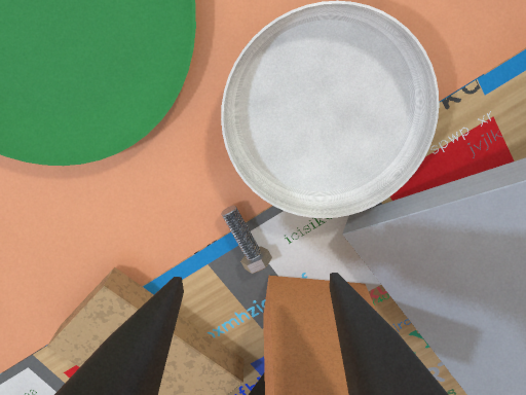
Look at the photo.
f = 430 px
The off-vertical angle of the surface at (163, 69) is 68°.
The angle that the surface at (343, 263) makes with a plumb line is 90°.
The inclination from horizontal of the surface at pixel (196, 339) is 90°.
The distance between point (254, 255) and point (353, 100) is 102 mm.
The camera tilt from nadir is 23°.
